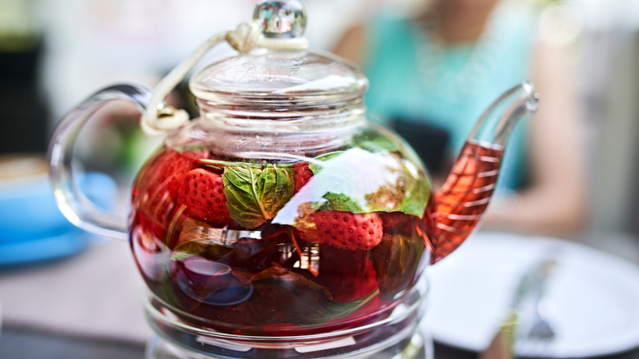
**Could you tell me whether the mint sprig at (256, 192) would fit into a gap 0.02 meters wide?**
nope

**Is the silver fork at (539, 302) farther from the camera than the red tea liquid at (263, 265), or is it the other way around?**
It would be the silver fork.

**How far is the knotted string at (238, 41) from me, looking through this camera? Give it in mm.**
About 380 millimeters.

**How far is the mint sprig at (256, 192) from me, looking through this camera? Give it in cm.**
I'd estimate 33.8 centimeters.

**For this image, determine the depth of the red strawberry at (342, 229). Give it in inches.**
Roughly 13.4 inches from the viewpoint.

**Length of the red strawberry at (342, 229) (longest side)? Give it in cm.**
close to 3.7 centimeters

